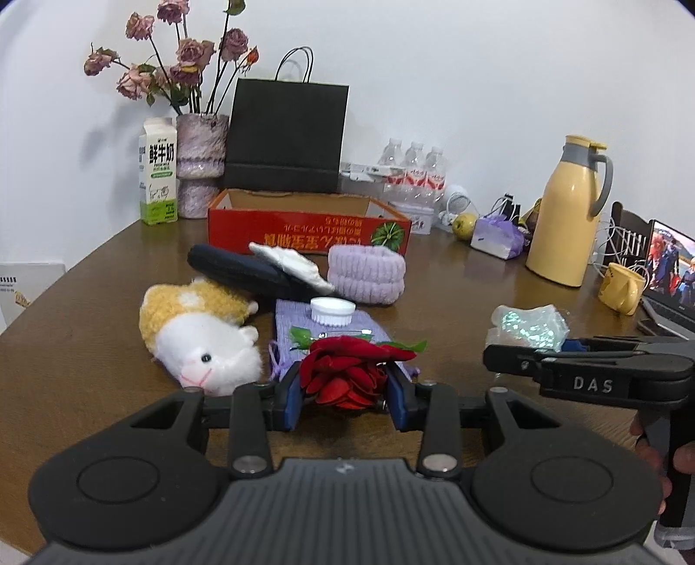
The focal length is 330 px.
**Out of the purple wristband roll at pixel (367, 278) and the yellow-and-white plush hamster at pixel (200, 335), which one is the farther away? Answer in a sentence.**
My answer is the purple wristband roll.

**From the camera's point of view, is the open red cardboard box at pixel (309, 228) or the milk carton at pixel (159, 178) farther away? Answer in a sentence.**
The milk carton sits farther back.

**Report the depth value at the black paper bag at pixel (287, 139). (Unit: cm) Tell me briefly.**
Estimated at 64.2 centimeters.

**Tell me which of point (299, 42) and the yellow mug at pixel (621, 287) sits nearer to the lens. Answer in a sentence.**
The yellow mug at pixel (621, 287) is the nearer one.

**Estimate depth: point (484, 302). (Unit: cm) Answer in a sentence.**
It's roughly 42.6 centimeters from the lens.

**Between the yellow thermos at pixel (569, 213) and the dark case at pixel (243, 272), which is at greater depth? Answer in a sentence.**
The yellow thermos lies farther out.

